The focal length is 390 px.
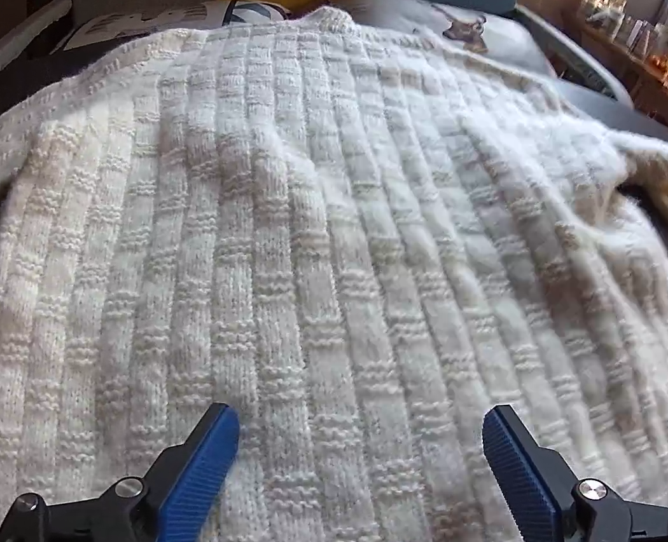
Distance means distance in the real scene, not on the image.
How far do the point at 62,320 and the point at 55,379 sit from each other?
0.024 meters

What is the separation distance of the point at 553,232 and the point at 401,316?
112 millimetres

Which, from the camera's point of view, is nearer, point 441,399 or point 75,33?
point 441,399

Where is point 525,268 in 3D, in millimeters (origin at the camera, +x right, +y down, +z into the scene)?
(97, -2, 183)

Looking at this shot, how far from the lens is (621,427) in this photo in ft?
0.447

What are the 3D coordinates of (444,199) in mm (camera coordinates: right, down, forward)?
(59, -39, 205)

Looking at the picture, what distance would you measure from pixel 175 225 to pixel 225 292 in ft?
0.147

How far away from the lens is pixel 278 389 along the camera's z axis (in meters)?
0.132

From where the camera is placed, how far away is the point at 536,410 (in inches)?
5.49

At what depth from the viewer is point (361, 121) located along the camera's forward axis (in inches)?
9.45

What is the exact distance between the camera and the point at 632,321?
0.168 m

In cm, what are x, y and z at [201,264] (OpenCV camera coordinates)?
(-5.5, -0.3, 15.6)

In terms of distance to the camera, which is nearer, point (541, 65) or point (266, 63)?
point (266, 63)

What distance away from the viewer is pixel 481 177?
222 millimetres

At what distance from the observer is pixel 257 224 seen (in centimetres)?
17.0

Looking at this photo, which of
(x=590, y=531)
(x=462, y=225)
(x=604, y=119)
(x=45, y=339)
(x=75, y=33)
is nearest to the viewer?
(x=590, y=531)

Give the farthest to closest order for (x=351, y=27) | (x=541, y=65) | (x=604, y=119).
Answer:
1. (x=541, y=65)
2. (x=604, y=119)
3. (x=351, y=27)

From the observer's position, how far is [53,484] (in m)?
0.096

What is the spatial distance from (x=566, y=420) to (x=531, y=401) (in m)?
0.020

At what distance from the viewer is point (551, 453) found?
0.264ft

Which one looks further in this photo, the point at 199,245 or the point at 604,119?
the point at 604,119

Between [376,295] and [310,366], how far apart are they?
1.68 inches

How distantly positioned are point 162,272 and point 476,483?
148mm
